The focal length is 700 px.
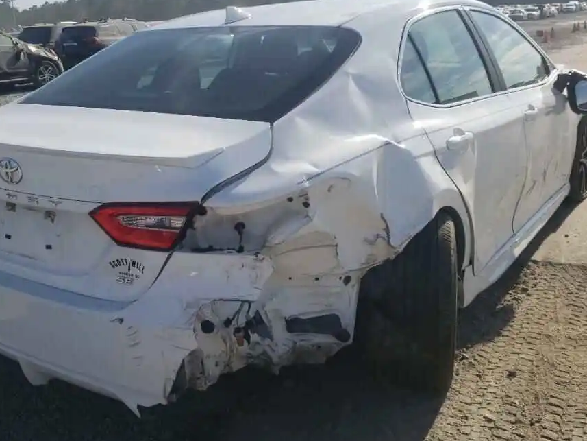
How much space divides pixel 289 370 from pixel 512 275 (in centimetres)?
177

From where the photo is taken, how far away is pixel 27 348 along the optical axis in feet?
8.22

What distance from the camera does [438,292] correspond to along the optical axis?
110 inches

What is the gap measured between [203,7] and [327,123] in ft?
141

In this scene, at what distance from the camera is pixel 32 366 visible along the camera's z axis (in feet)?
8.38

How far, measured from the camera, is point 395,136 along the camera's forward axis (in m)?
2.78

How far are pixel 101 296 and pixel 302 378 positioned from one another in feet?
4.08

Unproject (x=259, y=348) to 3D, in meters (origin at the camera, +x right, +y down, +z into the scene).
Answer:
(-0.12, 0.43, 2.41)

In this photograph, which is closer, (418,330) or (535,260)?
(418,330)

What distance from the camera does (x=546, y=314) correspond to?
3869 millimetres

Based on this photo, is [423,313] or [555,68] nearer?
[423,313]

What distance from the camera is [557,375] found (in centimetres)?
326

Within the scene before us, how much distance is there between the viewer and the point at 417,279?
2764mm

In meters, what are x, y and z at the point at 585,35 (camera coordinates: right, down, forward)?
(14.68, -9.33, 35.86)

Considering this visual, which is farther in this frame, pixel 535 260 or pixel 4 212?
pixel 535 260

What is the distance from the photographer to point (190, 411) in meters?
3.00

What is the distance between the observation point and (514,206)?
3.91 meters

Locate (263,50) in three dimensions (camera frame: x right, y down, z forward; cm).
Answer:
(-14, -77, 312)

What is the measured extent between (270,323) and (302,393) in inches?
34.2

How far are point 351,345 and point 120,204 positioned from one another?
49.4 inches

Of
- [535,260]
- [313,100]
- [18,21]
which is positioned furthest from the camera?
[18,21]

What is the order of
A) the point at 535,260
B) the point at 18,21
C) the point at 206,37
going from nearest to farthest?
1. the point at 206,37
2. the point at 535,260
3. the point at 18,21

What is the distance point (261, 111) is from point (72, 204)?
2.51 ft
